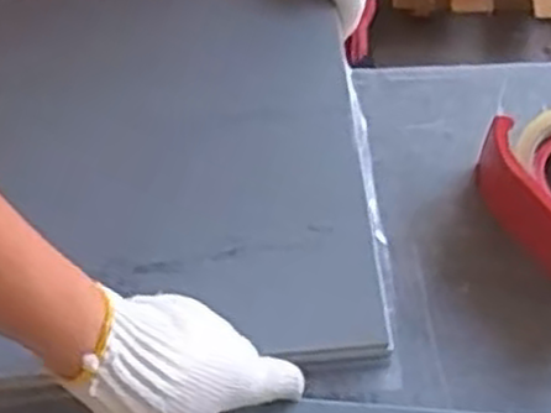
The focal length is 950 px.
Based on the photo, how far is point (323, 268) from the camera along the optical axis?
0.613 metres

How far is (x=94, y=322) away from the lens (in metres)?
0.433

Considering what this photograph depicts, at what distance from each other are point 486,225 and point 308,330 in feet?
0.516

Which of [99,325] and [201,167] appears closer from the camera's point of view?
[99,325]

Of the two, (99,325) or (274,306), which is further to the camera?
(274,306)

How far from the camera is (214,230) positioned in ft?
2.050

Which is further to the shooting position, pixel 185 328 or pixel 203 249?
pixel 203 249

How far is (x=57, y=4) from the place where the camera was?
715 mm

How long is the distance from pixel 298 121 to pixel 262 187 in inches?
2.25

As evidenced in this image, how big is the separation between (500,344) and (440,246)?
78 millimetres

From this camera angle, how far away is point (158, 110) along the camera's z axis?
0.674m

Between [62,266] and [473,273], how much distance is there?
0.310 m

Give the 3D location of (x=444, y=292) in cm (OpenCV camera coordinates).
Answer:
(11.2, 5.7, 63.7)

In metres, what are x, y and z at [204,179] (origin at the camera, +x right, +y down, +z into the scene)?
(-0.048, -0.018, 0.646)

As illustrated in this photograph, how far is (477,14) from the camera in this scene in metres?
1.445

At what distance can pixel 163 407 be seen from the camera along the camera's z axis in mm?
453

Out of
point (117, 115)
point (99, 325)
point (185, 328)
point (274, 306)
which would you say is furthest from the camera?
point (117, 115)

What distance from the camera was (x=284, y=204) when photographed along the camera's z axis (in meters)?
0.635

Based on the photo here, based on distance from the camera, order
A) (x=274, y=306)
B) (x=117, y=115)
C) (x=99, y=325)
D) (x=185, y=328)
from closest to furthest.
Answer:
1. (x=99, y=325)
2. (x=185, y=328)
3. (x=274, y=306)
4. (x=117, y=115)

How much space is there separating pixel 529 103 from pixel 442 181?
0.089 metres

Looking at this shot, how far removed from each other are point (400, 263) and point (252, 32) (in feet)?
0.660

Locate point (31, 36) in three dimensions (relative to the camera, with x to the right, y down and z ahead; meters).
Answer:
(-0.180, -0.125, 0.696)

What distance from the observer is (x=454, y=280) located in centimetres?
64.2
